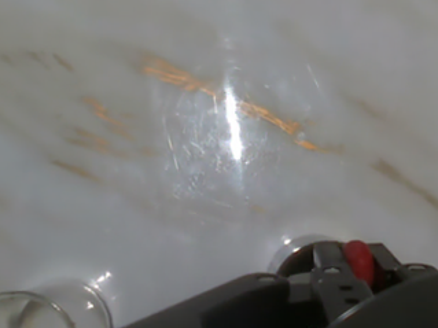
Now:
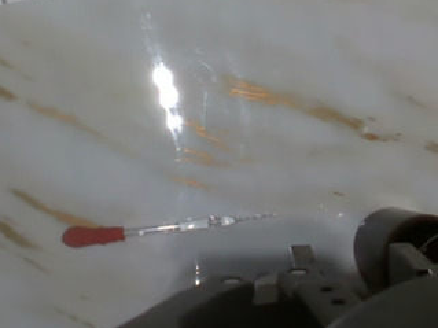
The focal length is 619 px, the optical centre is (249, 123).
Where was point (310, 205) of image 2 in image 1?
[220, 218]
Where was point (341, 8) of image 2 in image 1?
out of view
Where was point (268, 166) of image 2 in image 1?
[174, 164]
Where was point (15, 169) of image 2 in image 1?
out of view
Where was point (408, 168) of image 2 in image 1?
[348, 189]
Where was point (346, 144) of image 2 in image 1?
[275, 150]
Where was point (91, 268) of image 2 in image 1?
out of view
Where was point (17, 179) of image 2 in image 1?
out of view
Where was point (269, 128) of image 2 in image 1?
[183, 118]
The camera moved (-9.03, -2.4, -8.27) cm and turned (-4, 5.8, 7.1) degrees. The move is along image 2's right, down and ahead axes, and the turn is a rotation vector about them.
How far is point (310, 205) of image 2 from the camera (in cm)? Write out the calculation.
In image 1: (220, 218)
Lens distortion: small
Without the rotation = (220, 218) rotated by (4, -5.8, -7.1) degrees = (167, 182)
Disparity in x = 167 - 310 = -143 px
Pixels from centre = 167 - 249 = -82 px
Depth = (focal length * move right - pixels from centre * move ahead) / disparity = (619 * (-9.03) - (-82) * (-8.27)) / (-143) = (-5589.57 - 678.14) / (-143) = -6267.71 / (-143) = 43.8 cm
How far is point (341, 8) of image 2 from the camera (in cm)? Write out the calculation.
In image 1: out of view, so can't triangulate
Depth by eye ~ 44.7 cm
